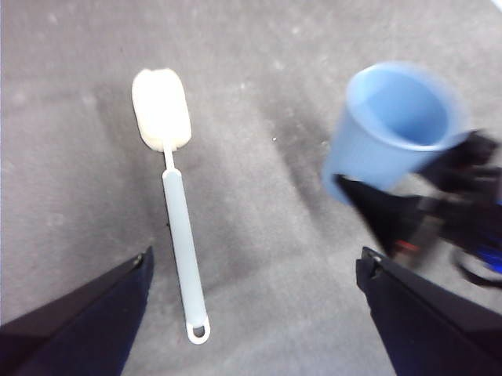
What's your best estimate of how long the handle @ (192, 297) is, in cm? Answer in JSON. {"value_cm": 16.8}
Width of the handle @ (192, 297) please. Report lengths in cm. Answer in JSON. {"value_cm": 1.9}
